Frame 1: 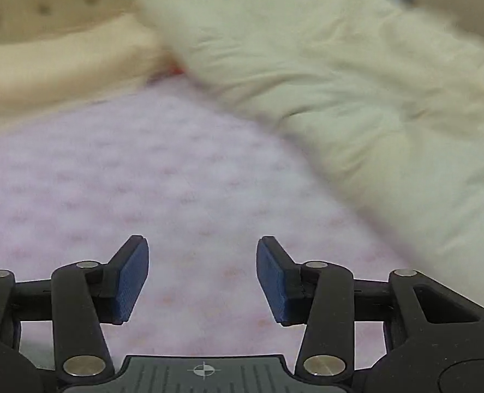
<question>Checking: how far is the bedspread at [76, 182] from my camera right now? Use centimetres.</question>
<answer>64.2cm</answer>
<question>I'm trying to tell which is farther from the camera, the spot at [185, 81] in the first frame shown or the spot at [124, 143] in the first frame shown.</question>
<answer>the spot at [185, 81] in the first frame shown</answer>
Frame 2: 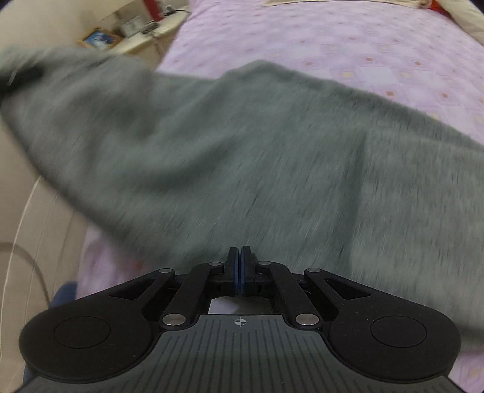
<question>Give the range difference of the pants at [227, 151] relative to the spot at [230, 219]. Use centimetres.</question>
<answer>2.5cm</answer>
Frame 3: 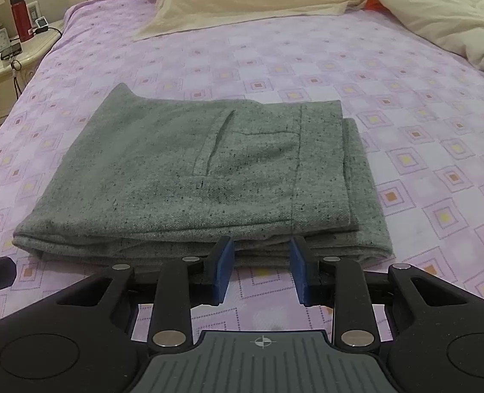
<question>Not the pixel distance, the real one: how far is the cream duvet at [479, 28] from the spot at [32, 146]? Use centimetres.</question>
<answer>86.6cm</answer>
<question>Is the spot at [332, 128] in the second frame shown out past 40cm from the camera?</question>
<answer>no</answer>
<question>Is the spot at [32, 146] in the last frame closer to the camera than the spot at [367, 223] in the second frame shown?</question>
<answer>no</answer>
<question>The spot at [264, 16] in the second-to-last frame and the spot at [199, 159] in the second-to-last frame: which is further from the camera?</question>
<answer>the spot at [264, 16] in the second-to-last frame</answer>
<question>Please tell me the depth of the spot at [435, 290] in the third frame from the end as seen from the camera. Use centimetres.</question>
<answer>8.3cm</answer>
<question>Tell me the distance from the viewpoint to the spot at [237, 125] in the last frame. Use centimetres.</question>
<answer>29.3cm</answer>
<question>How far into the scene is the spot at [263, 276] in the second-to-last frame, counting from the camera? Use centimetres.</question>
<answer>9.3cm</answer>
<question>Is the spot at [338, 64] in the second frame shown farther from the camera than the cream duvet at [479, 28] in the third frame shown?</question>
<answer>no</answer>
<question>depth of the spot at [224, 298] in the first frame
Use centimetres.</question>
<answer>46.0cm</answer>
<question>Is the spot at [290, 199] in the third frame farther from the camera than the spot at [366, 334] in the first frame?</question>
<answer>no</answer>
